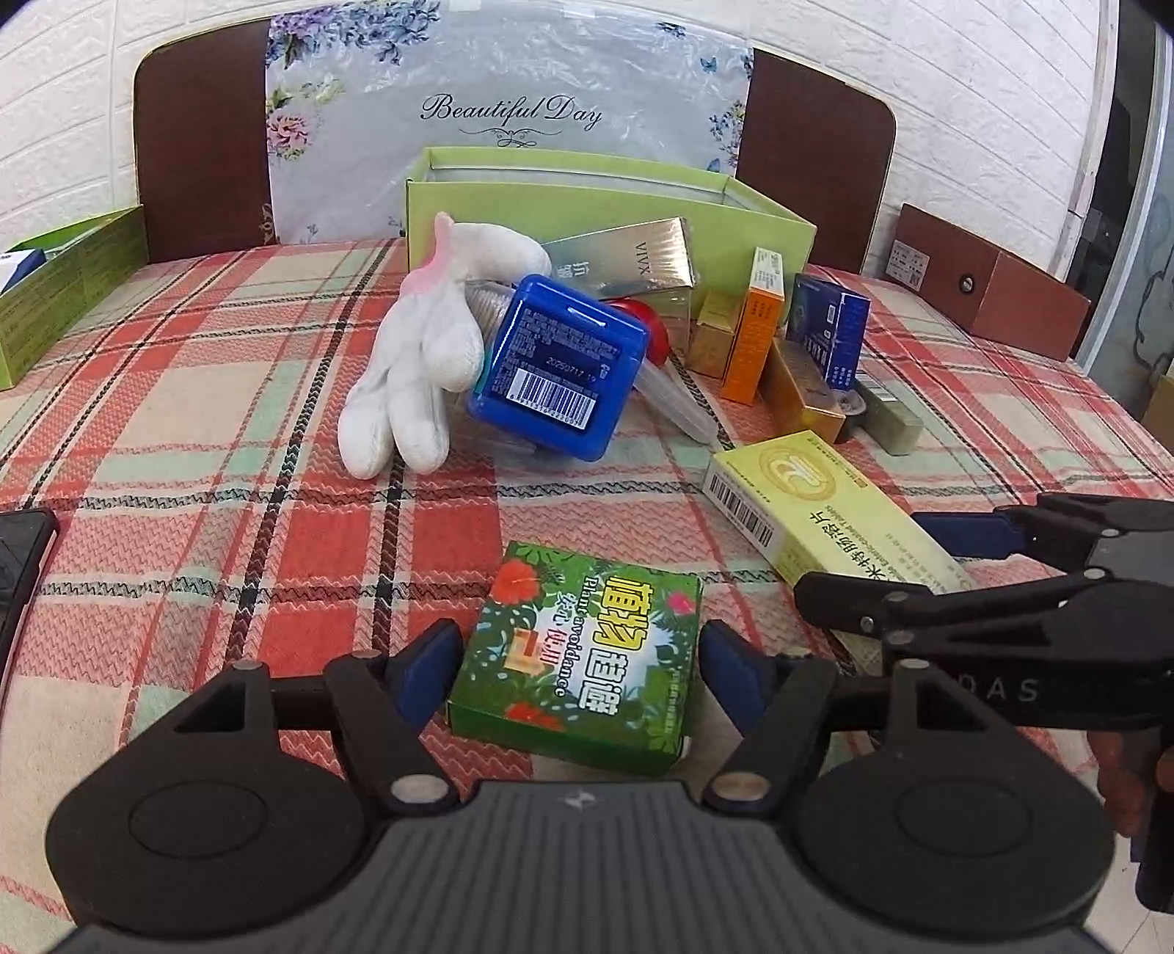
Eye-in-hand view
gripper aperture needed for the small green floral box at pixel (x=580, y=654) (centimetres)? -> 5.8 cm
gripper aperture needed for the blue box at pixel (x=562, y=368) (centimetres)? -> 5.3 cm
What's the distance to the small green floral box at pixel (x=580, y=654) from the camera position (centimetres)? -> 13.7 cm
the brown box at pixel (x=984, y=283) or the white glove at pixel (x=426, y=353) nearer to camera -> the white glove
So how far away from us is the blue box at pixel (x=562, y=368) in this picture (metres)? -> 0.192 m
